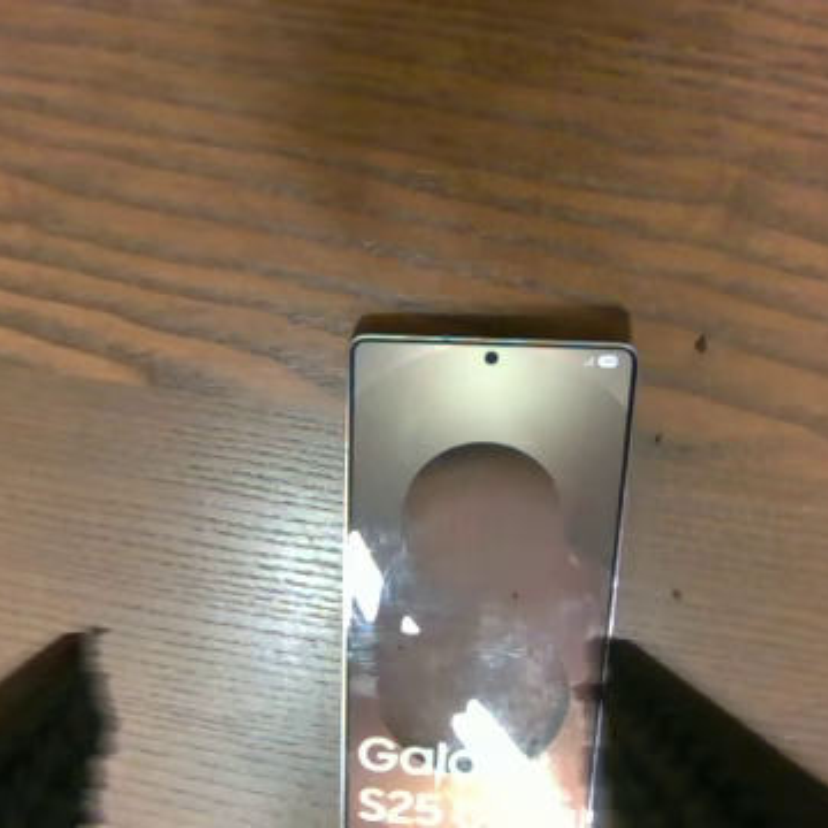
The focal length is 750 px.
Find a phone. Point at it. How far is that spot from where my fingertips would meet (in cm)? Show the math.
Where the fingertips would meet: pixel (359, 680), depth ~ 9.5 cm
Phone: pixel (486, 417), depth ~ 20.8 cm
Ahead = object depth - fingertip depth = 20.8 - 9.5 = 11.3 cm
Right of the fingertips ~ 3.4 cm
Down from the fingertips ~ -3.3 cm
Distance = sqrt(ahead**2 + right**2 + down**2) = sqrt(11.3**2 + 3.4**2 + (-3.3)**2) = 12.3 cm
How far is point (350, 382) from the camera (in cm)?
20.8
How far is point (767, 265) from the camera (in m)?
0.20
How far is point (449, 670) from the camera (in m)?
0.23
